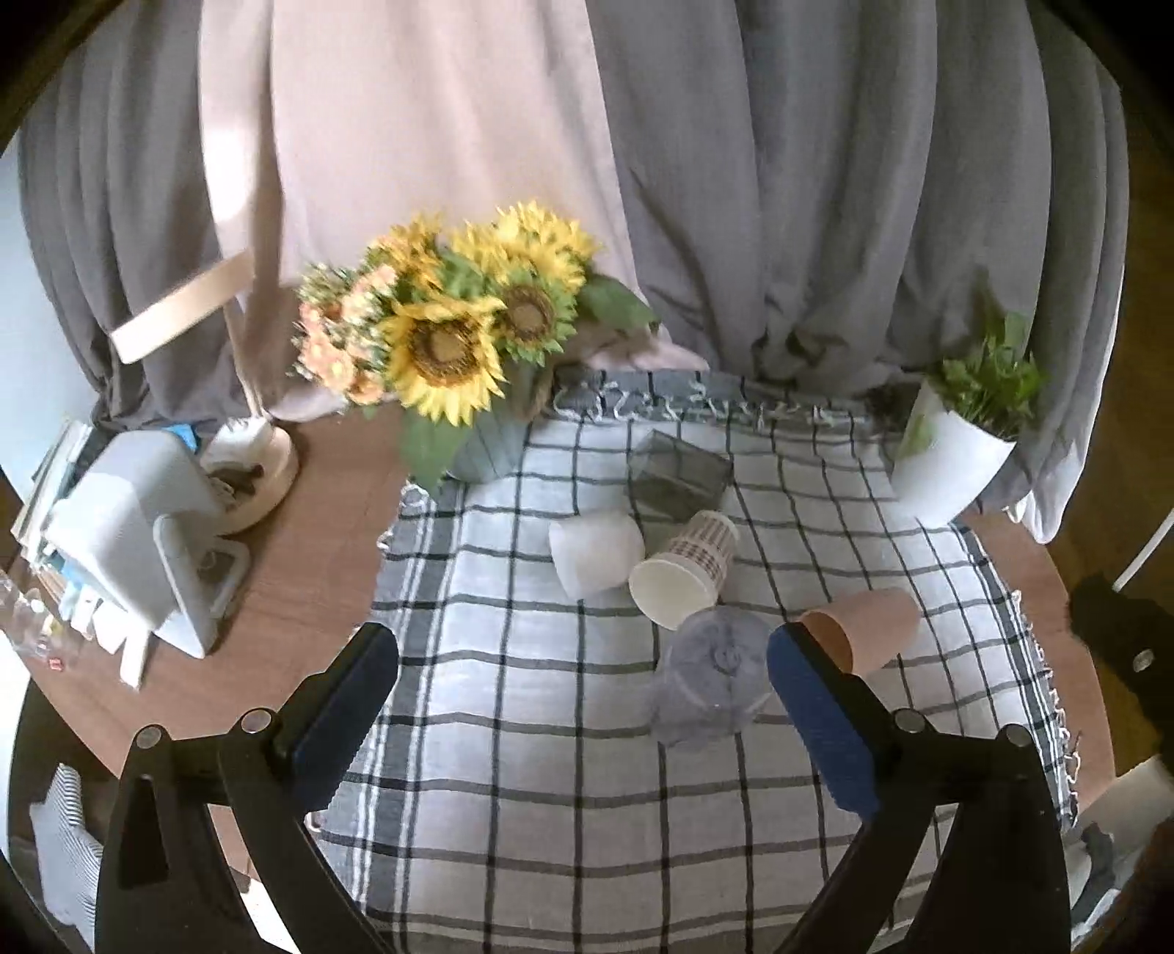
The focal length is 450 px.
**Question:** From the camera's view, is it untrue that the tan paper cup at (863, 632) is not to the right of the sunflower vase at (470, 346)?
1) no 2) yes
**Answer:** 2

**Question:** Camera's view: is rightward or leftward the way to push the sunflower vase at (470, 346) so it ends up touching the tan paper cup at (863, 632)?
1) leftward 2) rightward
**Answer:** 2

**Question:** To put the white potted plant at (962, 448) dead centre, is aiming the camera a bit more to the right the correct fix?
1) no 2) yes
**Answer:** 2

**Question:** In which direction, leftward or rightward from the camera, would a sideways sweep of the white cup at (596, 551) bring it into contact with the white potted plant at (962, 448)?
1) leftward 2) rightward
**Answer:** 2

